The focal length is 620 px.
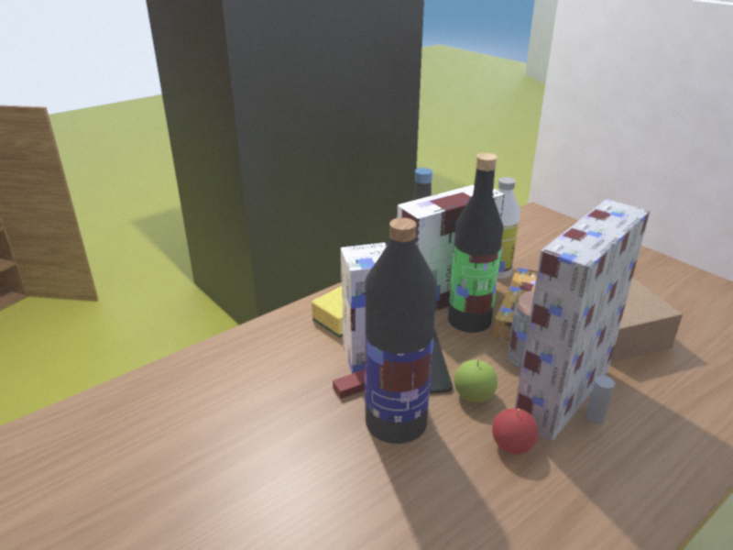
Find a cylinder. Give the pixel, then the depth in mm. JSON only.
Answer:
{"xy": [600, 400], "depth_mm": 846}

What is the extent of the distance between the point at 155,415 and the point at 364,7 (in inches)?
58.55

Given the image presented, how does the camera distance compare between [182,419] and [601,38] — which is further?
[601,38]

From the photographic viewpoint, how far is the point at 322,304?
3.459 feet

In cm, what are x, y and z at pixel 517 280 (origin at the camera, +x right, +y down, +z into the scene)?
(27.5, 1.1, 112.5)

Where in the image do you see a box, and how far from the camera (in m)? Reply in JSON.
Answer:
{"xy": [577, 312], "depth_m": 0.731}

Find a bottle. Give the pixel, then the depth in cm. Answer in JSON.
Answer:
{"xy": [399, 337], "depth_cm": 74.5}

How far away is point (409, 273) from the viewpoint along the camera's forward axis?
0.716 m

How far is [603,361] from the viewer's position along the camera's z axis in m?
0.915

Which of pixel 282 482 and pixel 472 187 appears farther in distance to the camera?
pixel 472 187

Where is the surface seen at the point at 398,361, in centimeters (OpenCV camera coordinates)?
(3.9, 10.7, 76.4)

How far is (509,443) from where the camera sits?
795 mm

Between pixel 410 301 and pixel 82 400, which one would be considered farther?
pixel 82 400

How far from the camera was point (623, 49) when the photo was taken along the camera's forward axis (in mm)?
1211

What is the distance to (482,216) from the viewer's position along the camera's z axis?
0.953 m

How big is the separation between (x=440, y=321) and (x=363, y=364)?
0.634 ft

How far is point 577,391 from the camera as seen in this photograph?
0.856 metres

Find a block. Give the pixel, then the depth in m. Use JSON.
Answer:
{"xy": [350, 384], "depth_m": 0.918}

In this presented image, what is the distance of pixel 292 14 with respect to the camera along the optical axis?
5.804 ft

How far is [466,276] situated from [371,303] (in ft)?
0.997
